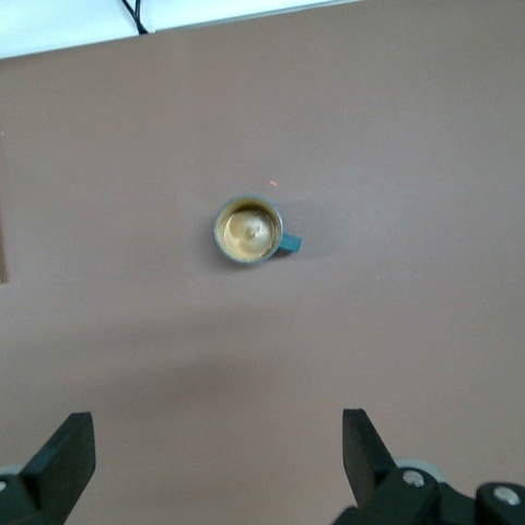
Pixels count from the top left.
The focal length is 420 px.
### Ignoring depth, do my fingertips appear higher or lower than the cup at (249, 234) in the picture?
Lower

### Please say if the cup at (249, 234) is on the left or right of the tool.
Right

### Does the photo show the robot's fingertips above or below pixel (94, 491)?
Above

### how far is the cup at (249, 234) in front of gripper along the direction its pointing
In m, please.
~0.436 m

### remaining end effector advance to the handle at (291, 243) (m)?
~0.417 m

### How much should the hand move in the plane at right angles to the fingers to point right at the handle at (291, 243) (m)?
0.075 m right, 0.040 m up

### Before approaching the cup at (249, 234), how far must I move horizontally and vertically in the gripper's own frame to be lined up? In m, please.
0.020 m right, 0.051 m up

